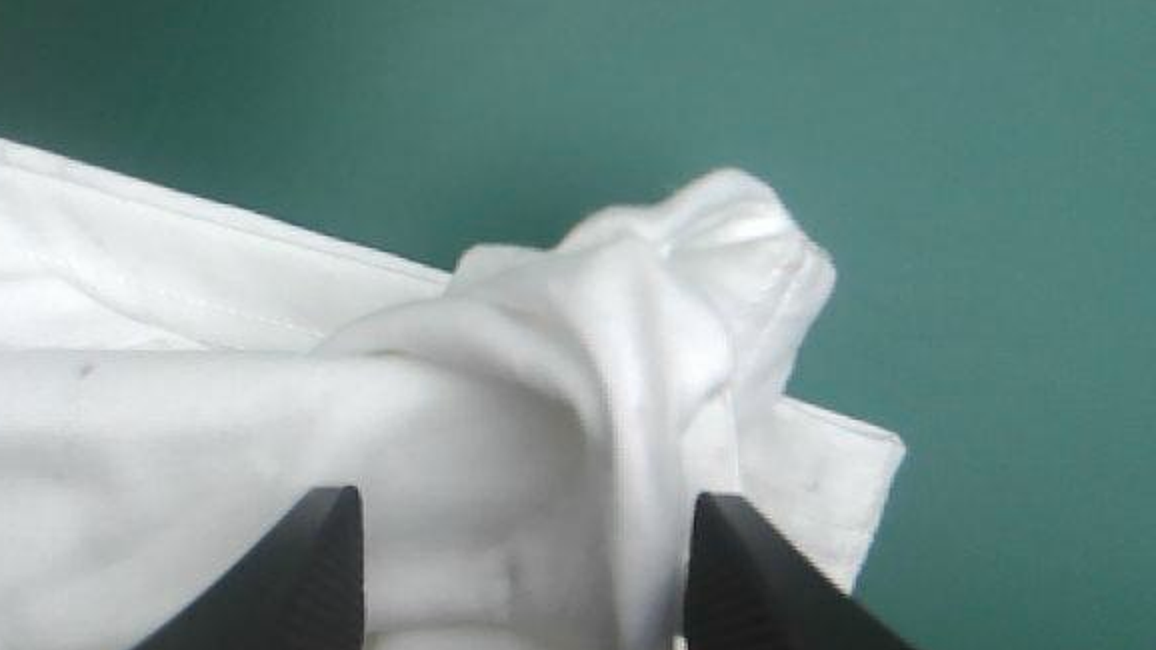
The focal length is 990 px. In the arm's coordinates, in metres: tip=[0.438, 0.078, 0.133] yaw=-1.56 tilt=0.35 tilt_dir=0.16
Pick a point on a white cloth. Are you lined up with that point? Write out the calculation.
White cloth: pixel (239, 373)
Where the gripper would land: (527, 541)
Gap right in the image ≈ -0.043 m
Gap up in the image ≈ 0.020 m
Image right, in the arm's axes = (cos(yaw), sin(yaw)) = (cos(-1.56), sin(-1.56)) = (0.011, -1.000)
Image up, in the arm's axes = (-sin(yaw), cos(yaw)) = (1.000, 0.011)
Move = gap right × image right + gap up × image up = -0.043 × (0.011, -1.000) + 0.020 × (1.000, 0.011) = (0.020, 0.043) m
New position = tip + move = (0.438, 0.078) + (0.020, 0.043) = (0.458, 0.121) m
Distance to move = √(0.020² + 0.043²) = 0.047 m
Lined up (within 0.02 m)? 0.047 ≥ 0.02, so no
